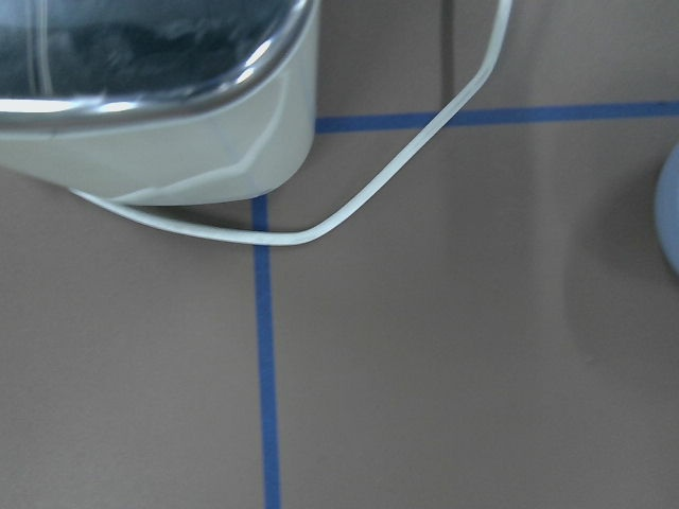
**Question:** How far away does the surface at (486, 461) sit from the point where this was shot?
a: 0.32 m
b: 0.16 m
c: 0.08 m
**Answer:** a

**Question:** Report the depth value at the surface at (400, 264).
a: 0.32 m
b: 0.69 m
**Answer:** a

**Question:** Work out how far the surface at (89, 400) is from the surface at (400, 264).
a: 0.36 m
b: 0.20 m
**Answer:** b

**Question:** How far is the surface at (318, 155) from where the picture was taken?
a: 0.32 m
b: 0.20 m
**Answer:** a

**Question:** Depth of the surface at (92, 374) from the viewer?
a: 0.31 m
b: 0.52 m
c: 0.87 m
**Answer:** a

